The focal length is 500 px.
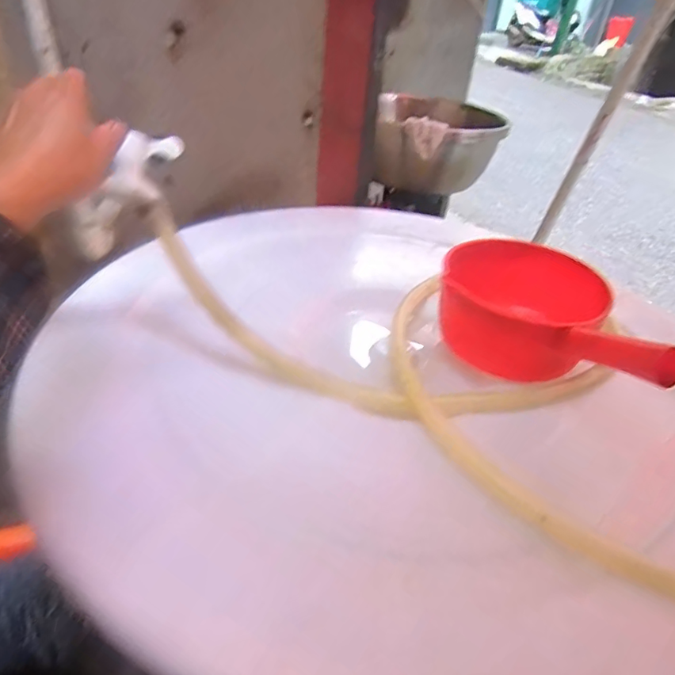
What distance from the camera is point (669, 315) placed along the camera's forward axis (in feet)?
7.57

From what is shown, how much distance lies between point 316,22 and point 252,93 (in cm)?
13.6

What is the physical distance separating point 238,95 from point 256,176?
0.12m

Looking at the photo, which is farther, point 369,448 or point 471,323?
point 471,323

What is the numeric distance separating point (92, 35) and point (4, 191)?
0.42 m

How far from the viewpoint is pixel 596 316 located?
522 mm

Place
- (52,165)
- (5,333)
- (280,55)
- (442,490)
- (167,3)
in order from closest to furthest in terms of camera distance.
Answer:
(5,333) < (52,165) < (442,490) < (167,3) < (280,55)

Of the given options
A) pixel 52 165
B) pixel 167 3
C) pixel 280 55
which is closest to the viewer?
pixel 52 165

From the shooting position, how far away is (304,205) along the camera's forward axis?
874 mm

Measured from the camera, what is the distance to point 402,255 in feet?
2.55

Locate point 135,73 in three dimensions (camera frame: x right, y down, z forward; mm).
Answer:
(-268, -350, 659)

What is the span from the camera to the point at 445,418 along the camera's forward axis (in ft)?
1.65

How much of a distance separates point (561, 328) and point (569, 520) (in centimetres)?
18.8

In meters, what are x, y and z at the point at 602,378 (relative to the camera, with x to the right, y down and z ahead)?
(0.299, 0.046, 0.562)

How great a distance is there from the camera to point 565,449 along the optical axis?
1.583 ft

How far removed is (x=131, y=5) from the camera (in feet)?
2.03

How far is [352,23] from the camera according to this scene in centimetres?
76.0

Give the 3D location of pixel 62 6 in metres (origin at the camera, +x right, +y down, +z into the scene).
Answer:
(-0.317, -0.382, 0.574)

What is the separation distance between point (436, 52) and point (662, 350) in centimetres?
109.9

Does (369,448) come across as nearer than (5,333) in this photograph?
No

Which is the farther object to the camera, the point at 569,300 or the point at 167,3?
the point at 167,3

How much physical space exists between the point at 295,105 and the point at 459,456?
23.62 inches

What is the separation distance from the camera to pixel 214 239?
0.76 metres
